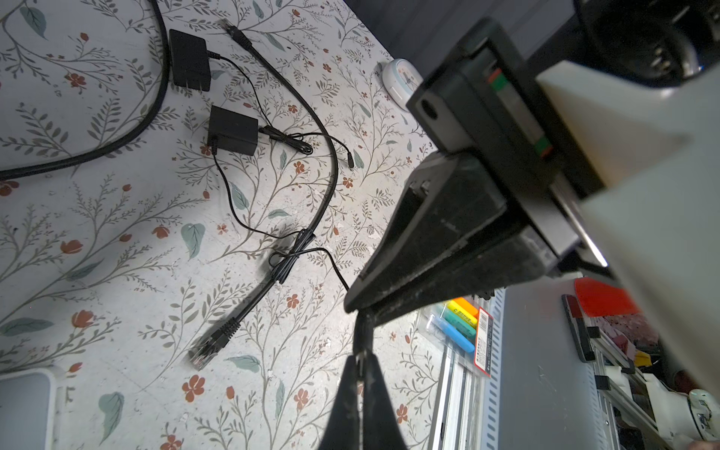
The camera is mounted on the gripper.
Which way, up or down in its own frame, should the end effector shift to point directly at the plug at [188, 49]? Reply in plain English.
Shift up.
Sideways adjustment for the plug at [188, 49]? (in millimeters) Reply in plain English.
I'd say 184 mm left.
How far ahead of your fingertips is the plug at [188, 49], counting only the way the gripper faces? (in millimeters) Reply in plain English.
Roughly 270 mm.
